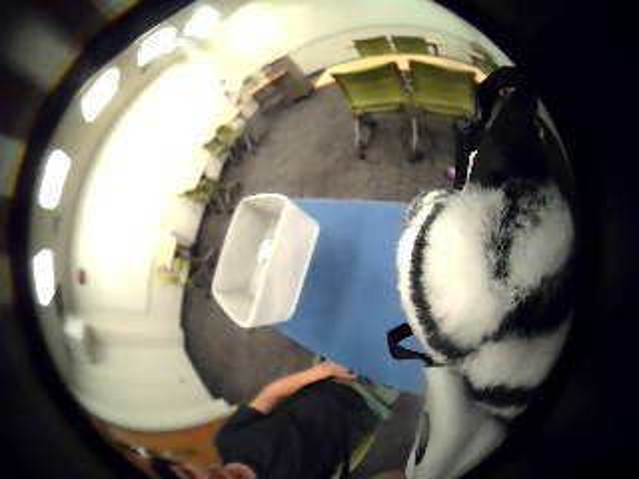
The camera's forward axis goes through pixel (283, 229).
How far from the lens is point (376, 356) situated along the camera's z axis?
10.30 inches

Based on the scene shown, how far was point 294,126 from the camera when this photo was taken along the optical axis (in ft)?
6.775

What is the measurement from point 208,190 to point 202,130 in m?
1.434

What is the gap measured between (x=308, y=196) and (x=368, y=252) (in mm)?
1176

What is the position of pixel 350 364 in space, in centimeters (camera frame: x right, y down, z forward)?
(16.6, 33.9, 28.6)

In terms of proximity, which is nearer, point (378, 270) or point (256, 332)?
point (378, 270)

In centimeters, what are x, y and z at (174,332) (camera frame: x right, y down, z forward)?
(-206.3, 195.6, 216.6)

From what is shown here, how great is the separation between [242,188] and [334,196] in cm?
146.7

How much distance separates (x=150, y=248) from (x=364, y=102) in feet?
10.620

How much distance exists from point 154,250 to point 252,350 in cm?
212.1

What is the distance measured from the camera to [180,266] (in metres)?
2.067

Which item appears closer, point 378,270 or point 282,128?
point 378,270

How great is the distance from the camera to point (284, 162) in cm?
188.4

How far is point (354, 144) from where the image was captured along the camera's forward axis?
134.9 cm

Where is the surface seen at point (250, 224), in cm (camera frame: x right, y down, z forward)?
(-11.9, -1.7, 54.7)

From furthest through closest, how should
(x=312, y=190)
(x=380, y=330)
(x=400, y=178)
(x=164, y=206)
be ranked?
(x=164, y=206)
(x=312, y=190)
(x=400, y=178)
(x=380, y=330)

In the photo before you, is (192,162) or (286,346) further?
(192,162)

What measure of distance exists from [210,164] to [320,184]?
92.40 inches

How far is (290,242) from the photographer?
388 mm

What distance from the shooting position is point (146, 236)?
1936 mm

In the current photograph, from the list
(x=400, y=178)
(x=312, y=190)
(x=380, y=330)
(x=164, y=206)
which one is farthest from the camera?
(x=164, y=206)

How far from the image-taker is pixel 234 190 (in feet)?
7.871

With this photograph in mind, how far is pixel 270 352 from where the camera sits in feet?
3.932
